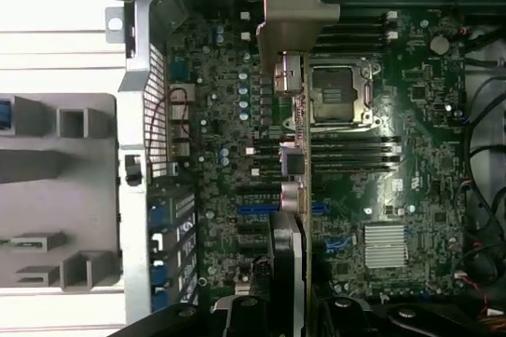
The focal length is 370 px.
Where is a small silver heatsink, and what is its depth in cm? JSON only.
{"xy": [384, 245], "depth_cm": 38.2}
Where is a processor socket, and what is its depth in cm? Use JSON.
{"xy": [334, 91], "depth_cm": 37.7}
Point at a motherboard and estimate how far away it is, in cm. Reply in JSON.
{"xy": [413, 152], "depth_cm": 38.5}
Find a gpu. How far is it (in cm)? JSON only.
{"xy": [288, 245], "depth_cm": 13.7}
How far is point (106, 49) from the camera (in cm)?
39.1
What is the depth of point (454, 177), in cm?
38.7
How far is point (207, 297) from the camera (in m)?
0.383
